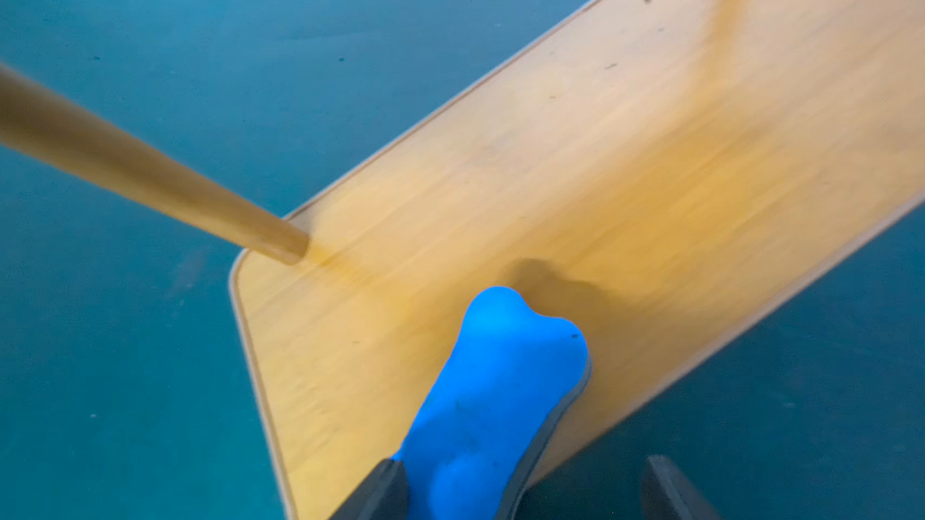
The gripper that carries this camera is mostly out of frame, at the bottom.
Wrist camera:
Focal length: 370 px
From the wrist camera's point of view, how high or low is the blue eraser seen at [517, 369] relative to the gripper's aim?
0.9 inches up relative to the gripper axis.

